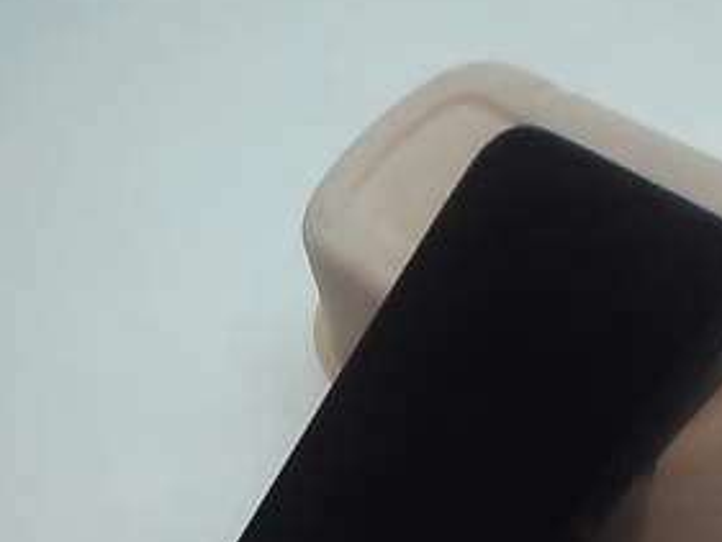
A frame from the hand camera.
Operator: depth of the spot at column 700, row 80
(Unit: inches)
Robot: Maybe 14.7 inches.
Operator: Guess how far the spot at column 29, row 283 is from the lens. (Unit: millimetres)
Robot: It's 454 millimetres away.
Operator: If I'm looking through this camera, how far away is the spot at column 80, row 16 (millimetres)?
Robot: About 562 millimetres from the camera.
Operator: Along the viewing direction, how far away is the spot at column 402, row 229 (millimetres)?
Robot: It's about 312 millimetres away.
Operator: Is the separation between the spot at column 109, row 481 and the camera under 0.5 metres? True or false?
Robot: true
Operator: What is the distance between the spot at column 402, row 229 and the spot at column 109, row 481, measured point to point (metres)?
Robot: I get 0.135 metres.
